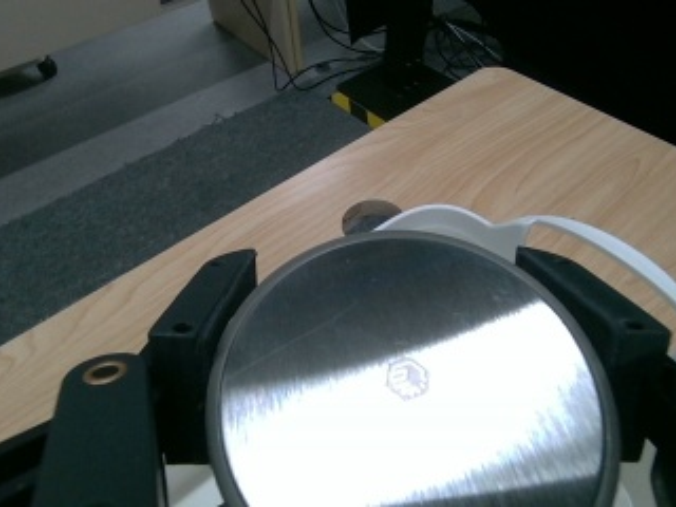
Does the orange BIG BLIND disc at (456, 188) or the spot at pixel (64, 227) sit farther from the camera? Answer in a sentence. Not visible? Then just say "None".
None
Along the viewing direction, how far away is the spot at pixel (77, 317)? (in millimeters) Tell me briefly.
About 310 mm.
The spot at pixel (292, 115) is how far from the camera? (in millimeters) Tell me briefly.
About 1480 mm from the camera.
